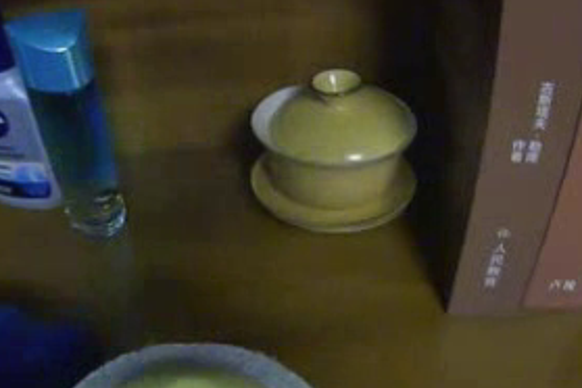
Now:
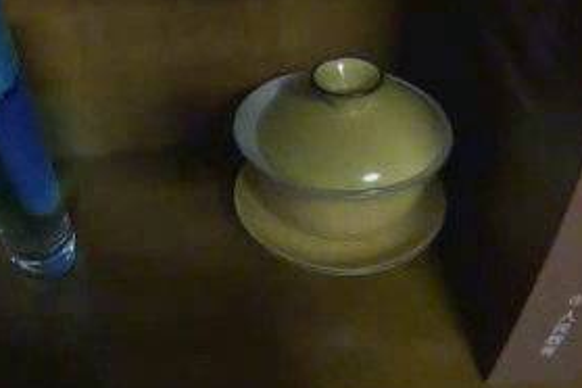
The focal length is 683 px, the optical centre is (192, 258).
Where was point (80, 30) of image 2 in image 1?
[137, 50]
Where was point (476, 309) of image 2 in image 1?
[439, 260]
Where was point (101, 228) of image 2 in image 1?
[145, 206]
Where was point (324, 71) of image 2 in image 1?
[319, 79]
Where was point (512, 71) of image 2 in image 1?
[453, 73]
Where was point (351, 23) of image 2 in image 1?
[348, 46]
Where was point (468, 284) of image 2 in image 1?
[433, 242]
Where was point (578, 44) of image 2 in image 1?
[482, 44]
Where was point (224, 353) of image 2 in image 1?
[241, 291]
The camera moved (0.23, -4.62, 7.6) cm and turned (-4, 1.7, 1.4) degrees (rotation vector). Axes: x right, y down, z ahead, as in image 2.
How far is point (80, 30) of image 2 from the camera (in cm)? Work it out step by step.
Same point in image 1: (137, 50)
Lens distortion: too large to triangulate
Depth by eye ≈ 28.5 cm
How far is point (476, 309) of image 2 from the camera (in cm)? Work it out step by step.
Same point in image 1: (439, 260)
Lens distortion: too large to triangulate
Depth by eye ≈ 24.1 cm
